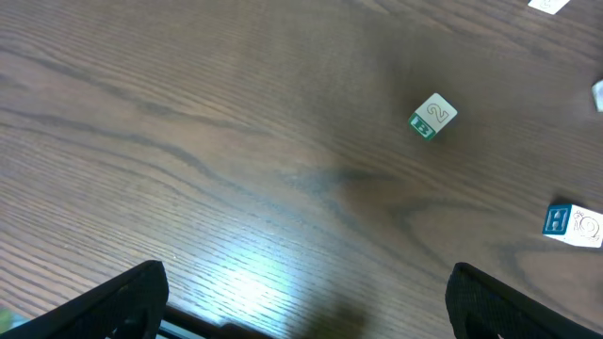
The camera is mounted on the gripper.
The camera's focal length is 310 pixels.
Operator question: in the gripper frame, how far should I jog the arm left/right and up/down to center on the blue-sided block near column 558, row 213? right: 24.3 centimeters, then down: 9.1 centimeters
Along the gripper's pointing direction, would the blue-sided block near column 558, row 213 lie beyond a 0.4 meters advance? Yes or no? no
